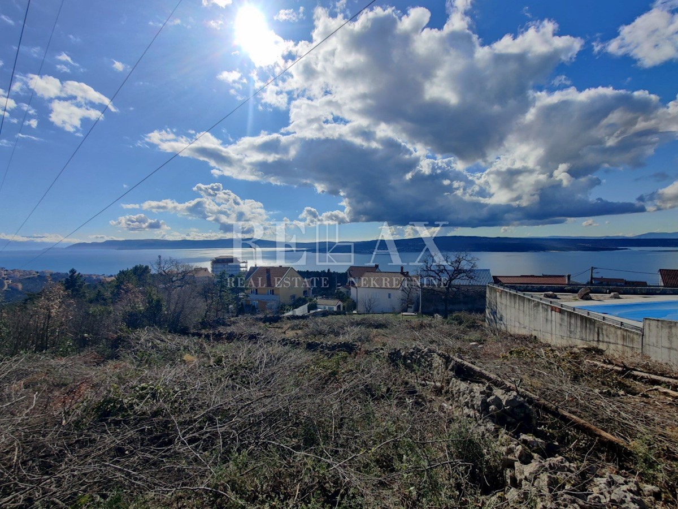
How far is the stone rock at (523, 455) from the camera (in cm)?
318.6
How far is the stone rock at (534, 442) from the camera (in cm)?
335.7
